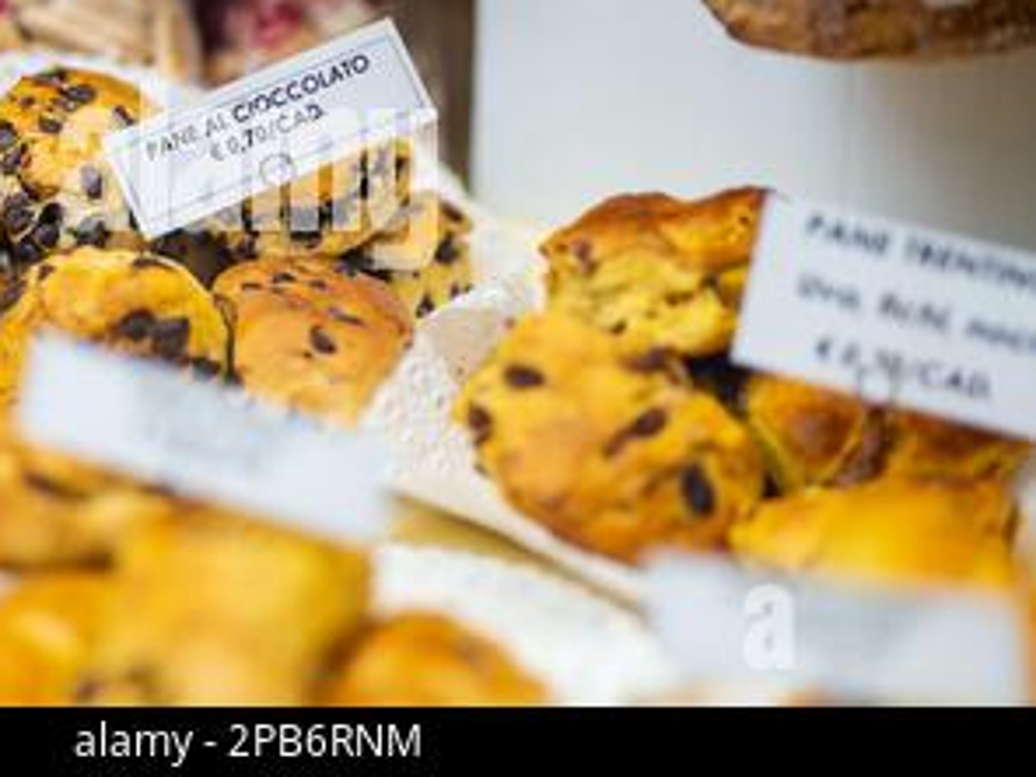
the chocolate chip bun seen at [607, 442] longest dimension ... 74 millimetres
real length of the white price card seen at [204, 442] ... 88 millimetres
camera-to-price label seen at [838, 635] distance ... 662 millimetres
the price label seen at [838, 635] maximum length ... 85 millimetres
